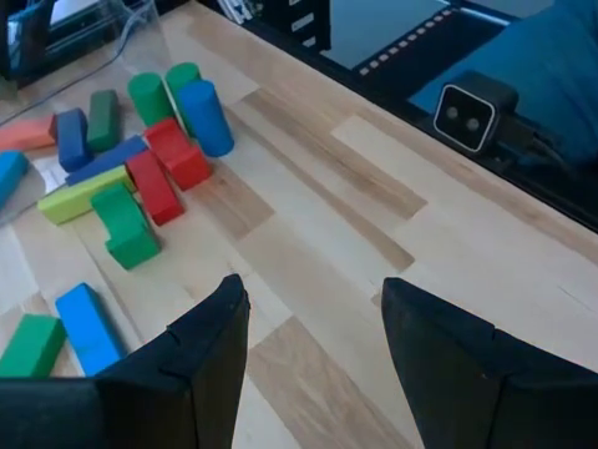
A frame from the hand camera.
fingers -> the blue cylinder: lateral, vertical, depth?
Left: 0.071 meters / up: 0.031 meters / forward: 0.237 meters.
Where does the green bar block at [29, 357] sit relative to the end effector, in its frame, along all three axes?
Left: 0.172 meters / down: 0.112 meters / forward: 0.118 meters.
